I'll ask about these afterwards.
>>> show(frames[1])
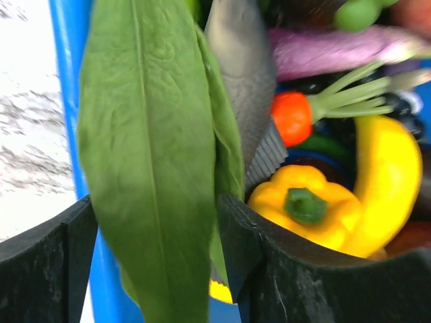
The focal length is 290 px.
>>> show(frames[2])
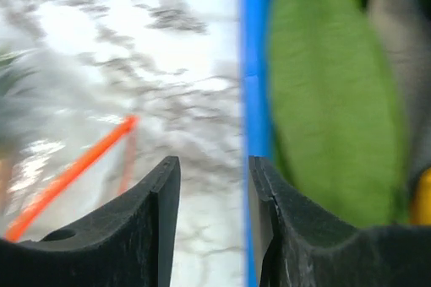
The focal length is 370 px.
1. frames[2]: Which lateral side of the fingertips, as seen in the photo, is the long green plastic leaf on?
right
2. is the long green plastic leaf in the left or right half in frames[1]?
left
